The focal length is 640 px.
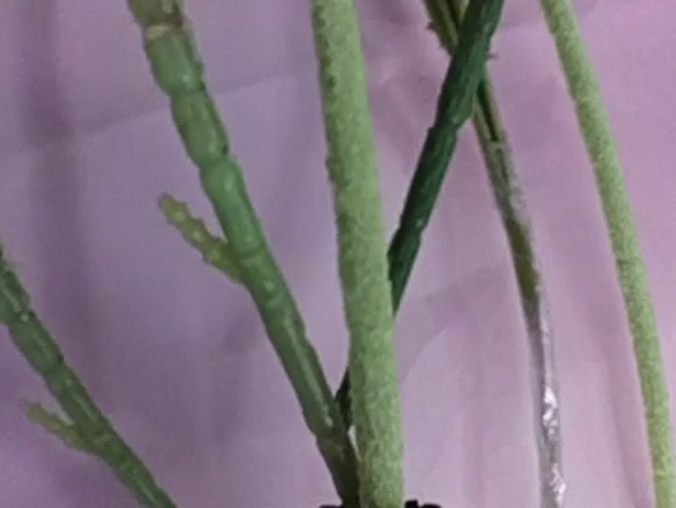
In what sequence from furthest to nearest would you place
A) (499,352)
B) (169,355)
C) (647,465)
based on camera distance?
(647,465)
(499,352)
(169,355)

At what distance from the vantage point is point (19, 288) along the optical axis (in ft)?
0.335

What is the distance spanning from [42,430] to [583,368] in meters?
0.128

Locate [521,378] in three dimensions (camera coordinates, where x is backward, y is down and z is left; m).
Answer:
(-0.147, 0.030, -0.044)

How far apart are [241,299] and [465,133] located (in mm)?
65

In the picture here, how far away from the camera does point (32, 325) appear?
0.103 m

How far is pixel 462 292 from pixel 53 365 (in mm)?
87

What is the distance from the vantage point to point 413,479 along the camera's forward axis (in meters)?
0.132

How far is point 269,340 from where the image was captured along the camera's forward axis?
122 millimetres

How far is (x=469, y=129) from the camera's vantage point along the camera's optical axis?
0.472 feet

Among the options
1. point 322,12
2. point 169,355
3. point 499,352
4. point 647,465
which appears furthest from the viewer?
point 647,465

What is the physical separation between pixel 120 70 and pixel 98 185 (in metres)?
0.022

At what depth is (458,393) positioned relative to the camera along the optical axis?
0.453ft

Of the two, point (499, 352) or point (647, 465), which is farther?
point (647, 465)

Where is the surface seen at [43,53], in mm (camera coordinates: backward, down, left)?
(-105, -36, 55)

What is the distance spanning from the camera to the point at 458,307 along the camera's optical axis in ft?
0.456

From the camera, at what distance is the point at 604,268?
0.163m

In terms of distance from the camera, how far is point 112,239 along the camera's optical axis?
4.31 inches

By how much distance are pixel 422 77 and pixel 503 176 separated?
31mm

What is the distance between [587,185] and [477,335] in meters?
0.055

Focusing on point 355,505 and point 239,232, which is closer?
point 355,505

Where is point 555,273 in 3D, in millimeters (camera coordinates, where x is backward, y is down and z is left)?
(-154, 5, -55)

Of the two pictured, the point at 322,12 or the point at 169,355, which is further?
the point at 169,355
